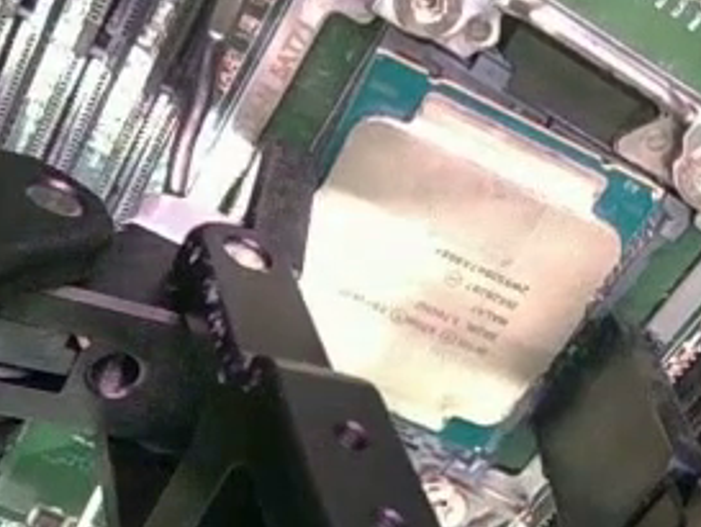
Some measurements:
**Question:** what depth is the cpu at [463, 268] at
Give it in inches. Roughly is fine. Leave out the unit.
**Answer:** 6

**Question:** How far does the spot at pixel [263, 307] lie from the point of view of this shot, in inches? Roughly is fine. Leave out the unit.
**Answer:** 4

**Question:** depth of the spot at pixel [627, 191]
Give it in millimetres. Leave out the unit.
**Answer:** 144

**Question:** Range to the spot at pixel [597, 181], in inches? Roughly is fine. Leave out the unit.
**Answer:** 6

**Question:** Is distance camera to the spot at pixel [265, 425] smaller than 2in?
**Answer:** No

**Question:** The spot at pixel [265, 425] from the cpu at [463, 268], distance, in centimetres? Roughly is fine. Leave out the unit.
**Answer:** 6

